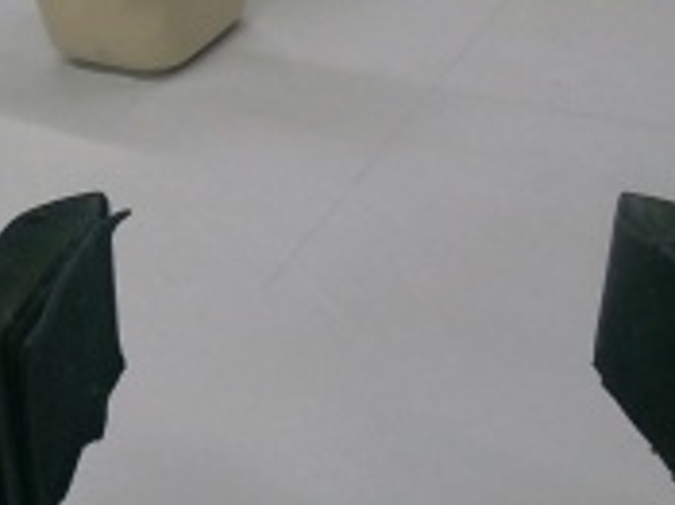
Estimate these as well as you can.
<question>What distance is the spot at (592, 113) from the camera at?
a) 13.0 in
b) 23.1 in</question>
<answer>a) 13.0 in</answer>
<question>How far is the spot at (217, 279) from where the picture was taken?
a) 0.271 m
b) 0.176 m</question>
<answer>a) 0.271 m</answer>
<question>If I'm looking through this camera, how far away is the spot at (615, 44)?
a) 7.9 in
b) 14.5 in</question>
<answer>b) 14.5 in</answer>
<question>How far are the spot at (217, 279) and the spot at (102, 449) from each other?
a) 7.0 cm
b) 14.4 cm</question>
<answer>a) 7.0 cm</answer>
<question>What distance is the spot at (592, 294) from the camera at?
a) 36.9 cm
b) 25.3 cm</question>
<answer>b) 25.3 cm</answer>
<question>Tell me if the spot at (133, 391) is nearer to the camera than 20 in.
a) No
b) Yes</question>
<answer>b) Yes</answer>
